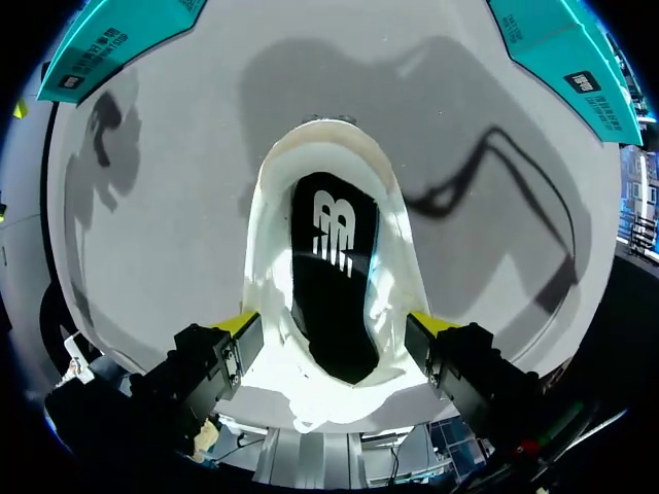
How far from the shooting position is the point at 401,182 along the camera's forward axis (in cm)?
17.9

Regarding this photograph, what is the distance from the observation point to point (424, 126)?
0.545 feet

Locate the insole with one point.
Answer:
(332,279)

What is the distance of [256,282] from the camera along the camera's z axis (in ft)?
0.36

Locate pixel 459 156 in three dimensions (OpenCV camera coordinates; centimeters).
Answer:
(11.8, -7.6, 17.2)

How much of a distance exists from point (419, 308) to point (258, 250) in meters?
0.09

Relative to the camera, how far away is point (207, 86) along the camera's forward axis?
0.15 metres

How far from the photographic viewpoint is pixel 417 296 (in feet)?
0.36

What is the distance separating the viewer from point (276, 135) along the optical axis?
0.17m

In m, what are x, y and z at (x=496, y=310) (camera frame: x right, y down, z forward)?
(0.210, 0.095, 0.214)

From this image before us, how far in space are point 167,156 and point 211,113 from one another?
0.222 ft

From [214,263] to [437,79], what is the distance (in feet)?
0.94

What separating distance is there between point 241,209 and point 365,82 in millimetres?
159

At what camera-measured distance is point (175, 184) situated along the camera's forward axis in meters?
0.18

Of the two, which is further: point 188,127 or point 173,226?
point 173,226

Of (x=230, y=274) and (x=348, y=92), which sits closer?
(x=348, y=92)

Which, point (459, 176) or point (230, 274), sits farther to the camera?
point (230, 274)

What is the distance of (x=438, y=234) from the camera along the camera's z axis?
0.19 metres
